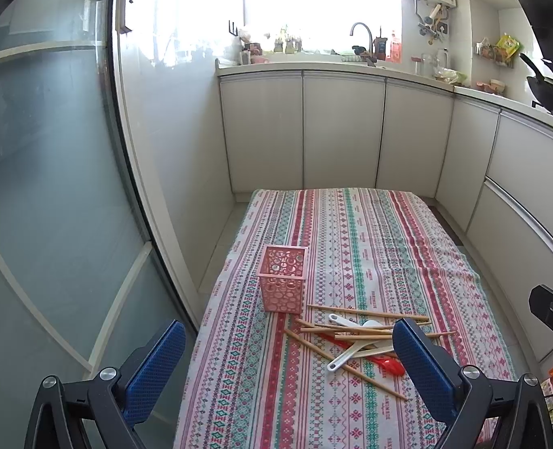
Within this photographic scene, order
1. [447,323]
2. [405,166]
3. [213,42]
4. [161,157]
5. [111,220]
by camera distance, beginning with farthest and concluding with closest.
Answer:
[405,166], [213,42], [161,157], [447,323], [111,220]

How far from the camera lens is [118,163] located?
339mm

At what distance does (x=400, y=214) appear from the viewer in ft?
2.324

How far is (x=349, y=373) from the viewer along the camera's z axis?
1.079 feet

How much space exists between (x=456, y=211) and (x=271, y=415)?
1295 millimetres

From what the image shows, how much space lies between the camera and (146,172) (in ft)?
1.301

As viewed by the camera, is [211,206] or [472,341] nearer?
[472,341]

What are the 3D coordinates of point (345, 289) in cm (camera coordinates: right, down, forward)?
(14.1, 13.1, 47.8)

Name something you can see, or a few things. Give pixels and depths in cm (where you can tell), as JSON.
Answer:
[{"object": "pink perforated holder", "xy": [283, 279], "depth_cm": 38.5}, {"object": "frosted glass door", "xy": [46, 190]}, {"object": "red spoon", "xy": [385, 364], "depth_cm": 32.7}, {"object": "striped tablecloth", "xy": [349, 418], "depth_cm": 26.6}]

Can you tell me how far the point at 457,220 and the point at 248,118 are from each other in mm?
1210

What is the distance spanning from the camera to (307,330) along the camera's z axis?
39.3cm

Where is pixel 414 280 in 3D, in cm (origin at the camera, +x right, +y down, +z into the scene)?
(30.5, 11.8, 48.1)

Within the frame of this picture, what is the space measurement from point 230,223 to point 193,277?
0.471m

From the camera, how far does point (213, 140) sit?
1.089 m

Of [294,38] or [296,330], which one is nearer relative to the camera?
[296,330]

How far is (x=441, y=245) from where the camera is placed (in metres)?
0.575

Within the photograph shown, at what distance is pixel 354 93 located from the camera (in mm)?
1056

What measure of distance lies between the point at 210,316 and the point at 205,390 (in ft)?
0.486
